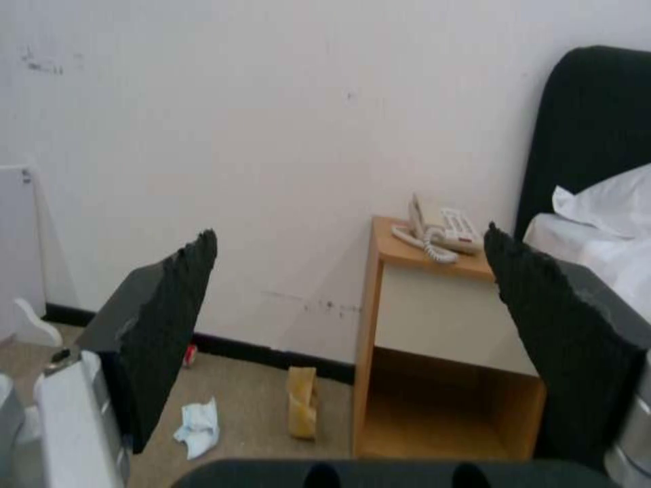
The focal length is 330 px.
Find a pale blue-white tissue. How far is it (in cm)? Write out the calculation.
Pixel: (196, 423)
Opposite edges: (174, 436), (217, 424)
Span in pixels = sqrt((217 - 174)**2 + (436 - 424)**2) = 45 px
True span ~ 11.4 cm
Depth = focal length * true span / span in pixels = 330 * 11.4 / 45 = 83.6 cm
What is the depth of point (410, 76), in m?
0.97
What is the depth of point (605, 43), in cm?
91.3
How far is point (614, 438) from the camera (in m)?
0.08
